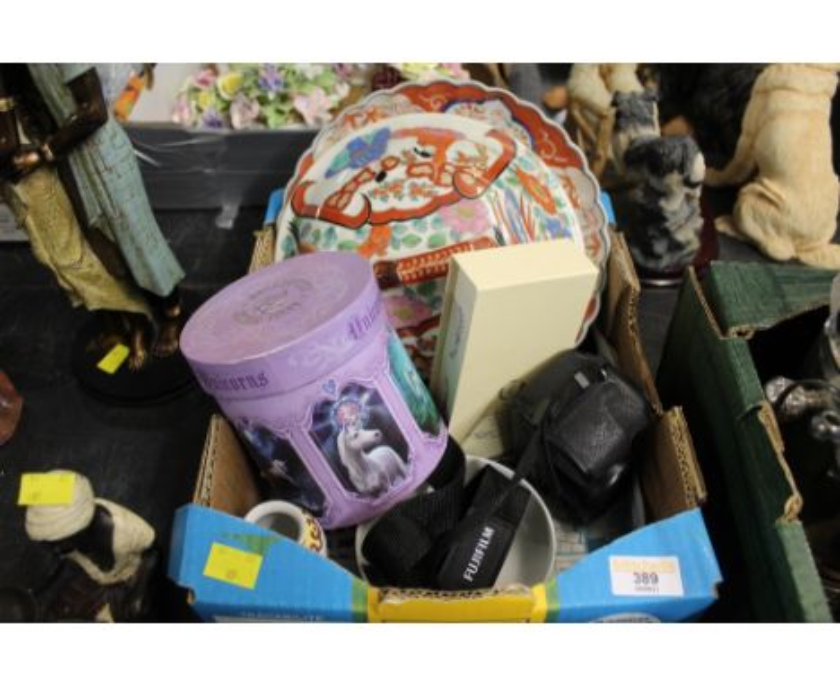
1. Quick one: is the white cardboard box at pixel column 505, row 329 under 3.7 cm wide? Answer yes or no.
no
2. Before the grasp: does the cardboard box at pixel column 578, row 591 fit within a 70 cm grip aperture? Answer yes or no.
yes
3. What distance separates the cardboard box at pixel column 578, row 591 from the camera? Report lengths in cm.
64.1
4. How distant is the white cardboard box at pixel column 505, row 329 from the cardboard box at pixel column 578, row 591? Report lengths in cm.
20.6
